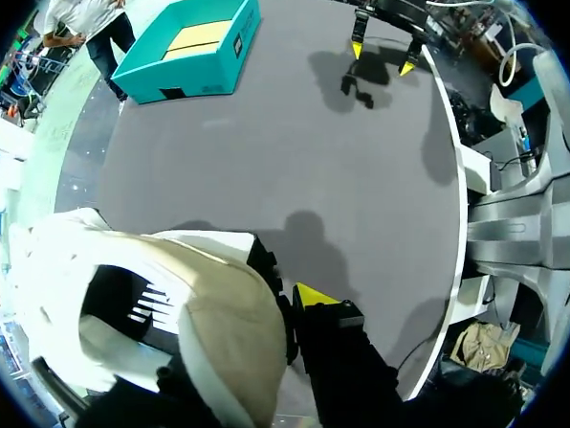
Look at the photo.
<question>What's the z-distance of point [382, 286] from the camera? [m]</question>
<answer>Around 0.370 meters.</answer>
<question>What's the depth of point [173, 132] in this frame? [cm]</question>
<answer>Estimated at 39.0 centimeters.</answer>
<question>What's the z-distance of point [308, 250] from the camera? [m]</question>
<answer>Around 0.375 meters.</answer>
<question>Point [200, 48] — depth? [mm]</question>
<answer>Estimated at 410 millimeters.</answer>
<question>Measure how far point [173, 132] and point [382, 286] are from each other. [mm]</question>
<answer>Best guess: 572 millimeters.</answer>
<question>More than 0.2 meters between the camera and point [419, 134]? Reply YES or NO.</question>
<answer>YES</answer>
